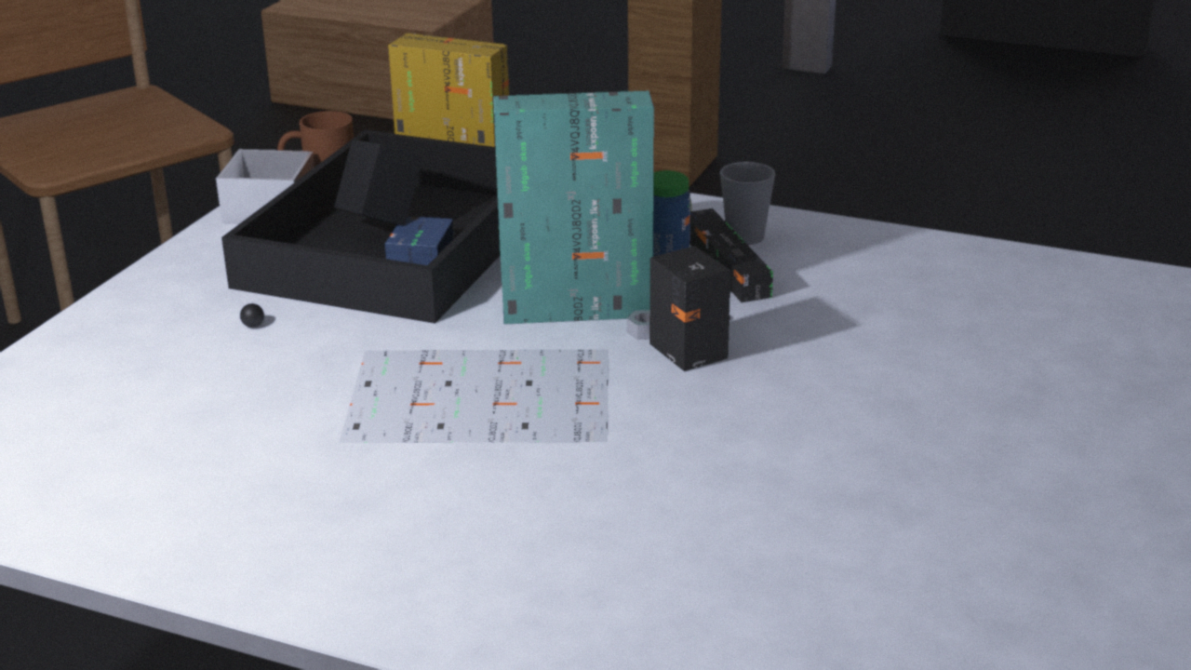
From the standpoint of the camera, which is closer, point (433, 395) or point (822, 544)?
point (822, 544)

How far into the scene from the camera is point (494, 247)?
84.78 inches

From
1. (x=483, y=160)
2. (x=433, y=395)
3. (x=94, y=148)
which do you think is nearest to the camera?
(x=433, y=395)

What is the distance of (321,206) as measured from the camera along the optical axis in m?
2.279

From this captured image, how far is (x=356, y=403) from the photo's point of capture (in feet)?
6.029

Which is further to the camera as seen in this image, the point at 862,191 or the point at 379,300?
the point at 862,191

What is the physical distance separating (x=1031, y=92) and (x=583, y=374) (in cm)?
326.5

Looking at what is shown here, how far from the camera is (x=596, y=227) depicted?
1.948m

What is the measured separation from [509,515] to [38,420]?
579 millimetres

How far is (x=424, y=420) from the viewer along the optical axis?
180.4cm

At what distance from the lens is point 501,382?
1875mm

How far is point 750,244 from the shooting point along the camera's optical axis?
7.212ft

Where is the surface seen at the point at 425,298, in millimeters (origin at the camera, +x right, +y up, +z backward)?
(-212, 46, -1993)

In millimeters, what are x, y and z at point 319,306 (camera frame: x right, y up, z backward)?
(-355, 36, -2052)

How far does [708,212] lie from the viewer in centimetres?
220.1

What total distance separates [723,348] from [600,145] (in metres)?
0.283

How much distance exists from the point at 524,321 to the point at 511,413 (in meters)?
0.216
